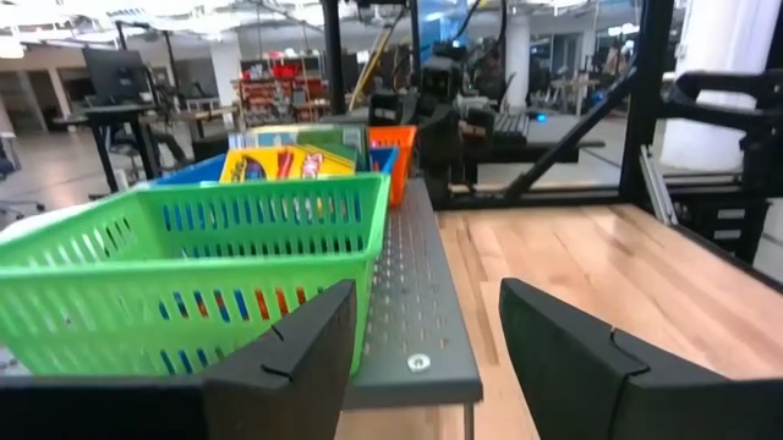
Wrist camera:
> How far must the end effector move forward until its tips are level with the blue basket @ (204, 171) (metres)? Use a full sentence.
The forward distance from the fingertips along the gripper's pointing direction to the blue basket @ (204, 171) is 0.195 m.
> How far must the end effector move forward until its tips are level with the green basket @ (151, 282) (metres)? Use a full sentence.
The forward distance from the fingertips along the gripper's pointing direction to the green basket @ (151, 282) is 0.022 m.
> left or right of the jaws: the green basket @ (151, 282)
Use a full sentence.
To center on the green basket @ (151, 282), the arm must translate left.
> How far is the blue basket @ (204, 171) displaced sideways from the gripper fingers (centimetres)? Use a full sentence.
Centering the tool tip on the blue basket @ (204, 171) calls for a sideways translation of 15.4 cm to the left.
